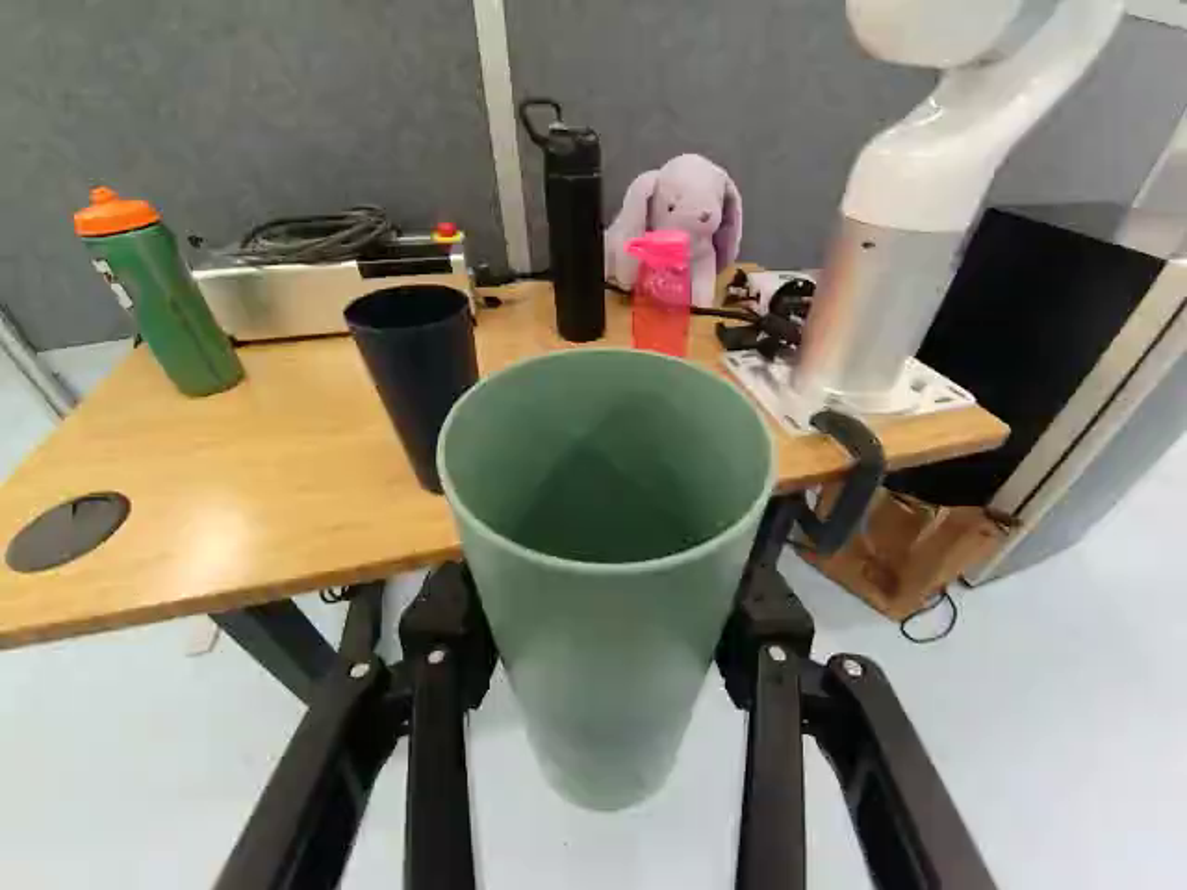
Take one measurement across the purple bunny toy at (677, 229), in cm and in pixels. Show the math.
Physical size ≈ 20.8 cm
Endpoints: (622, 203), (736, 257)
Apparent size = √((736 − 622)² + (257 − 203)²) = 126 px
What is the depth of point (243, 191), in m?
0.665
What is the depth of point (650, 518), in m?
0.152
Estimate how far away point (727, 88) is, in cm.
75.2
